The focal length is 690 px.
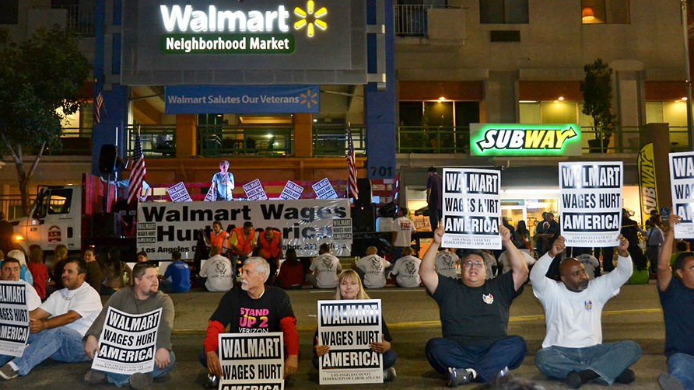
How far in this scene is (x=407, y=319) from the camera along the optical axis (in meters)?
11.0

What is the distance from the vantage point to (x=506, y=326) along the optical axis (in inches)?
282

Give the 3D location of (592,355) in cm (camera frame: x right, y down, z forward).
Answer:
(239, 156, 680)

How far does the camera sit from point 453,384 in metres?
6.70

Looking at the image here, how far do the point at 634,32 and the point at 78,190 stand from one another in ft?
73.9

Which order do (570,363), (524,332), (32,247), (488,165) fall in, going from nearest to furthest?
1. (570,363)
2. (524,332)
3. (32,247)
4. (488,165)

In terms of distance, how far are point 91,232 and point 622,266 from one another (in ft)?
50.7

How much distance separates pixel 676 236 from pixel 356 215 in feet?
40.9

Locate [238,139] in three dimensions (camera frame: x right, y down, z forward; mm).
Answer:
(-4086, -2095, 26086)

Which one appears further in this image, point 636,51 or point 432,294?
point 636,51

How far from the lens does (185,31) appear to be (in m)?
22.1

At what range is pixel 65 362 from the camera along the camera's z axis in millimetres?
8201

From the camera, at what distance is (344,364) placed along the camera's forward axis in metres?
7.03

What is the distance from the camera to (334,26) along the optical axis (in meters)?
22.4

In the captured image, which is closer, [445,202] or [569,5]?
[445,202]

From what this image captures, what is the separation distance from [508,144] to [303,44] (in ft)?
28.7

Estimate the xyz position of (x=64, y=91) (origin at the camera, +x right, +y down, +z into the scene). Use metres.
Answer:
(-9.14, -3.37, 22.37)

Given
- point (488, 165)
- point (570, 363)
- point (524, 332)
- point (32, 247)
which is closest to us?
point (570, 363)

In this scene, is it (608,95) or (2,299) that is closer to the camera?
(2,299)

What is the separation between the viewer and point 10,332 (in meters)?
7.56

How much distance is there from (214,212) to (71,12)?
45.3ft

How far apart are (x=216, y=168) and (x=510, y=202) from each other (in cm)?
1097

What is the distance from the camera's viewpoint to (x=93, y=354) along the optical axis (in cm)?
699
